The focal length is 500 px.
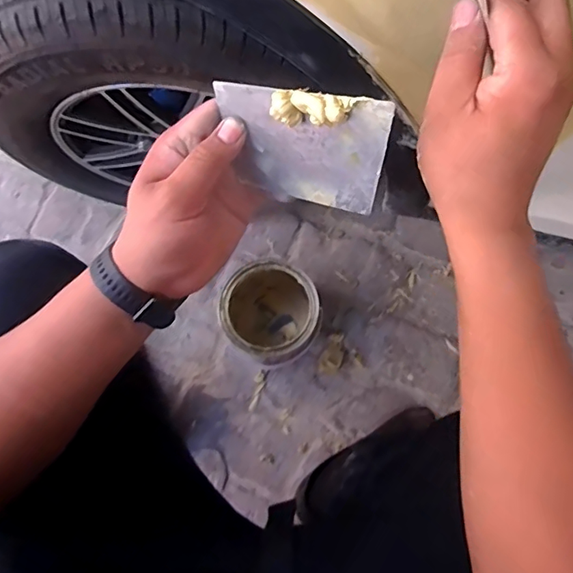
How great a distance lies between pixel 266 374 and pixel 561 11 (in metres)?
0.78

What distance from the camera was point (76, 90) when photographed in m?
0.61

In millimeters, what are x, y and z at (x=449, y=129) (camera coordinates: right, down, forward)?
(89, -86, 258)

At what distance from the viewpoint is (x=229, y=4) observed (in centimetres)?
37.6

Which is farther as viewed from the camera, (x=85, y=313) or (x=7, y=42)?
(x=7, y=42)

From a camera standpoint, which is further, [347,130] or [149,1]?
[149,1]

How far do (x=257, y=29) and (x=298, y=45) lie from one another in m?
0.04

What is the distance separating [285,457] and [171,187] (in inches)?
27.43

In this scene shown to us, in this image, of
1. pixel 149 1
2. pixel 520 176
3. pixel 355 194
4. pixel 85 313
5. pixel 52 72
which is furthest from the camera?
pixel 52 72

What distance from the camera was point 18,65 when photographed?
0.55 metres

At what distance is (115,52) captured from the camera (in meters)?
0.52

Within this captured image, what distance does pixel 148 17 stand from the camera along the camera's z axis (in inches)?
19.44

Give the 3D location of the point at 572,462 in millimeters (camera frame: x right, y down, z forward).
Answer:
(165, 100, 284)

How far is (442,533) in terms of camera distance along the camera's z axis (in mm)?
434

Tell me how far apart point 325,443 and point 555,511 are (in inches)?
25.68

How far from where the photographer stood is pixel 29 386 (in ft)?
1.23

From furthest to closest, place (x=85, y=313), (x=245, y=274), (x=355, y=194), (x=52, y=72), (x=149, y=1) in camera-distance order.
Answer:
(x=245, y=274), (x=52, y=72), (x=149, y=1), (x=85, y=313), (x=355, y=194)

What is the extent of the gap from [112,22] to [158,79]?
7.3 centimetres

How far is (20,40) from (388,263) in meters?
0.68

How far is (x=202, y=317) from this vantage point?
38.30 inches

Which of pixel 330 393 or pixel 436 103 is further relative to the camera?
pixel 330 393

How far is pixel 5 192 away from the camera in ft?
3.45

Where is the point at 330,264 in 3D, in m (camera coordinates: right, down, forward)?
(0.089, -0.045, 0.983)
